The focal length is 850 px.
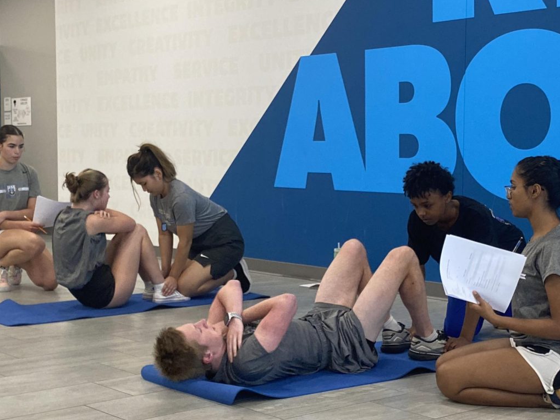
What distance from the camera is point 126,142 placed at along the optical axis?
794 centimetres

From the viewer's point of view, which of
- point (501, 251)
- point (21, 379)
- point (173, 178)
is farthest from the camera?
point (173, 178)

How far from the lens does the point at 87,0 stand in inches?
329

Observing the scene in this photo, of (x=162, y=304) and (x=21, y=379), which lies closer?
(x=21, y=379)

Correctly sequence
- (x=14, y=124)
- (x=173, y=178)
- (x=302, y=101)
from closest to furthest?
(x=173, y=178) → (x=302, y=101) → (x=14, y=124)

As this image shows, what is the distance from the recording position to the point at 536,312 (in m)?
2.94

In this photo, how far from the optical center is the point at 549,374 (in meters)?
2.94

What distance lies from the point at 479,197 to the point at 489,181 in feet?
0.43

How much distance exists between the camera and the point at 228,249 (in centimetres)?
537

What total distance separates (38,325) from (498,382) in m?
2.67

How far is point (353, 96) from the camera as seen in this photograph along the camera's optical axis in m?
6.01

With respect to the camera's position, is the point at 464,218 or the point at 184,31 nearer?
the point at 464,218

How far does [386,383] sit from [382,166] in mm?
2620

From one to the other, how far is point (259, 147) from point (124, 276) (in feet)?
6.60

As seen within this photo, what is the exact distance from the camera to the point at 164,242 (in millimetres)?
5393

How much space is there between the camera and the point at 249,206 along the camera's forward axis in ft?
22.4

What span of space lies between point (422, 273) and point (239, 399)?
3.61 ft

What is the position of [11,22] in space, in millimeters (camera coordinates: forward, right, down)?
(9913, -3140, -2185)

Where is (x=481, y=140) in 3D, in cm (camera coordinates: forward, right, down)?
(528, 125, -43)

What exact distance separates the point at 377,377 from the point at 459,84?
254cm

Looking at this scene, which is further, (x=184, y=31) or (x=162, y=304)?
(x=184, y=31)

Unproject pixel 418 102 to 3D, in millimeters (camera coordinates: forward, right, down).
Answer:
(5597, 911, -707)

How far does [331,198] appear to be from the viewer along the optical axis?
6.18 meters
